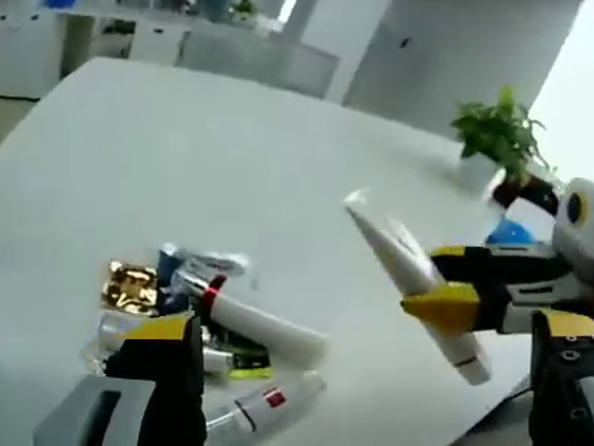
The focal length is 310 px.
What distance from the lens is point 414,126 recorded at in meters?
2.821

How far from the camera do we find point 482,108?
0.864m

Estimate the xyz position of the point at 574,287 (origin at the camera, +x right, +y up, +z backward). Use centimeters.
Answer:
(17.7, -5.1, -13.6)

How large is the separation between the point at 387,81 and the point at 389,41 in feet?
1.691

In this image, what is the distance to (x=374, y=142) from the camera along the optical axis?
0.952 m

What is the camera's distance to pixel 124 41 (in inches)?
118.58

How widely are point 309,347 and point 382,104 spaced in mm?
3328

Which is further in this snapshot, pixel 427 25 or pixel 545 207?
pixel 427 25

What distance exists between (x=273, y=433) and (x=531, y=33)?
9.673ft

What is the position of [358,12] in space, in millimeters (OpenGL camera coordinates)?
(483, 1913, -2270)

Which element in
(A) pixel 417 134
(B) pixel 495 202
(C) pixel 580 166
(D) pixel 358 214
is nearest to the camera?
(D) pixel 358 214

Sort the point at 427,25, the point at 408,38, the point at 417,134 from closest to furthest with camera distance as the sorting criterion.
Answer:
the point at 417,134
the point at 427,25
the point at 408,38

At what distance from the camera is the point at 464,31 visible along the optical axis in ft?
7.063

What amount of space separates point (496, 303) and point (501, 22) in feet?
9.741

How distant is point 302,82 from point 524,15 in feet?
6.830

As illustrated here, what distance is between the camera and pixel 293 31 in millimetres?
2428

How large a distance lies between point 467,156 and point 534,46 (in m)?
1.962

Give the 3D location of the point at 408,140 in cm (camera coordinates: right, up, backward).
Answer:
(44.4, 32.8, -113.4)

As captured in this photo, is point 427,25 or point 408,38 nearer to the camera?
point 427,25

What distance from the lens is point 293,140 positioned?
728 mm

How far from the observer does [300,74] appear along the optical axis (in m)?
1.826

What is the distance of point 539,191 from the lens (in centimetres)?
93.4
